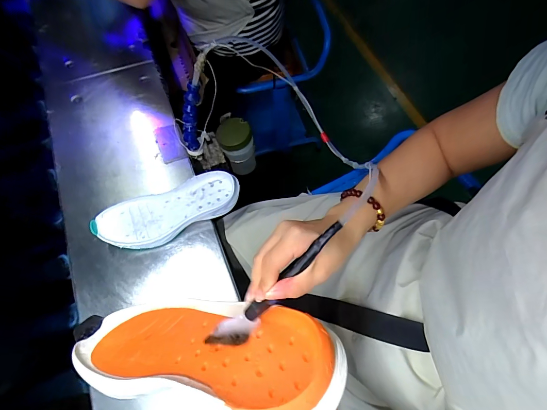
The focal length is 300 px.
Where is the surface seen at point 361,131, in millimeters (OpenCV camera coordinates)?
(463, -386, 1539)

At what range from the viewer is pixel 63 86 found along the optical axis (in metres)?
0.588

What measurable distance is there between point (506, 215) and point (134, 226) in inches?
18.41

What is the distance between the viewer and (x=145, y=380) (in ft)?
0.917

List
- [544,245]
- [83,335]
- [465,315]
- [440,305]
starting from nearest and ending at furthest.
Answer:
[544,245] → [465,315] → [440,305] → [83,335]

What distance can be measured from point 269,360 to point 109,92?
0.580 meters

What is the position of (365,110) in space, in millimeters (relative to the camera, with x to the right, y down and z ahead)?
(476, -485, 1515)

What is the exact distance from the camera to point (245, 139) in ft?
1.950

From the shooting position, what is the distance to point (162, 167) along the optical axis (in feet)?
1.755

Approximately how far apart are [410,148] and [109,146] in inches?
19.96

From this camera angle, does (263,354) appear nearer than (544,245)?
No

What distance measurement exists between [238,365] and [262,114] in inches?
36.55

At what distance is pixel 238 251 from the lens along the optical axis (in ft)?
1.721

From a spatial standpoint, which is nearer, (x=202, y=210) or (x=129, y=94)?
(x=202, y=210)

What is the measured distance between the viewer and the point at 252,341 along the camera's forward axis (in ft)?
0.935

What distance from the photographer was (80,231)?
19.09 inches

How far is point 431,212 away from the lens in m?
0.400

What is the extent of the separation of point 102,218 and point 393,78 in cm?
166.1

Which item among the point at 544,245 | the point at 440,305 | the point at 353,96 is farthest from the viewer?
the point at 353,96

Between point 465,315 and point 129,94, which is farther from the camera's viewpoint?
point 129,94

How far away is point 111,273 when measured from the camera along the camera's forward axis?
461mm

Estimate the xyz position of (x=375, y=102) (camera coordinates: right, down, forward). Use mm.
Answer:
(530, -531, 1525)

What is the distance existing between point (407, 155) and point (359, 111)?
1.302m
